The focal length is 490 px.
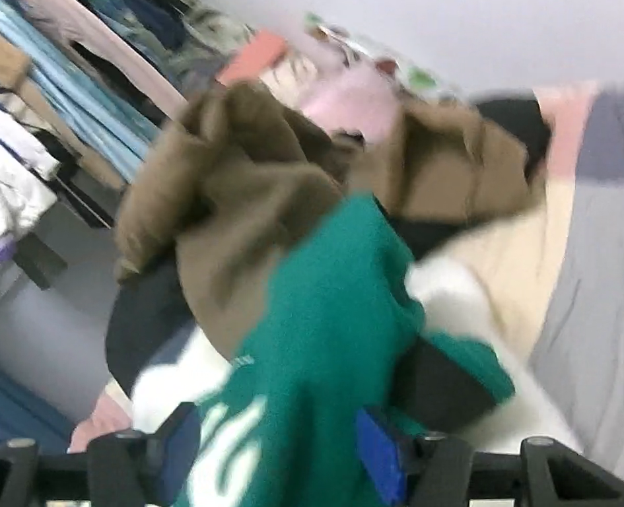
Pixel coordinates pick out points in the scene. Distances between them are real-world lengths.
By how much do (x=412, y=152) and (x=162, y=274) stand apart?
12.90 inches

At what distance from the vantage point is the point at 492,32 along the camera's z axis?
1.533 meters

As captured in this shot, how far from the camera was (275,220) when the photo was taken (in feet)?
1.490

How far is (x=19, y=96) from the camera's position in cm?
138.4

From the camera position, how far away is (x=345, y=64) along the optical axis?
193.4cm

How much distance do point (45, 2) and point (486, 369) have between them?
1.955 m

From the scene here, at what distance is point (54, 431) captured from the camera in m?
2.165

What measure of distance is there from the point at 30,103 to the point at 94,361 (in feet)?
5.156

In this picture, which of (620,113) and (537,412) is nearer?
(537,412)

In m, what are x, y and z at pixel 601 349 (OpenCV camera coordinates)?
(0.194, 0.059, 0.279)

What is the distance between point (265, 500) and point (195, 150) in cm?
36.2

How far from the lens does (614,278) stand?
0.305 meters

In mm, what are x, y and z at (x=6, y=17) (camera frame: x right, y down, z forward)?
(-1122, -933, 1426)

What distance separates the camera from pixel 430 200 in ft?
1.573

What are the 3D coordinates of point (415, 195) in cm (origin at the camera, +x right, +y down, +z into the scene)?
(10.6, -6.1, 49.0)

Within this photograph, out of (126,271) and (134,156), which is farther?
(134,156)

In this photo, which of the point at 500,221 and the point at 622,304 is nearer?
the point at 622,304

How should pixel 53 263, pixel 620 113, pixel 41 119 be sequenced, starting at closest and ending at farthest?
pixel 620 113 < pixel 41 119 < pixel 53 263

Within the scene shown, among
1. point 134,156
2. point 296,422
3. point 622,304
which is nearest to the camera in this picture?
point 296,422

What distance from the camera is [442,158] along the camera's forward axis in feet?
1.543

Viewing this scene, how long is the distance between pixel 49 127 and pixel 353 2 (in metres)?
1.238

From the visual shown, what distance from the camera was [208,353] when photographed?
18.77 inches

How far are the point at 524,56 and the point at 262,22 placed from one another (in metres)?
1.217
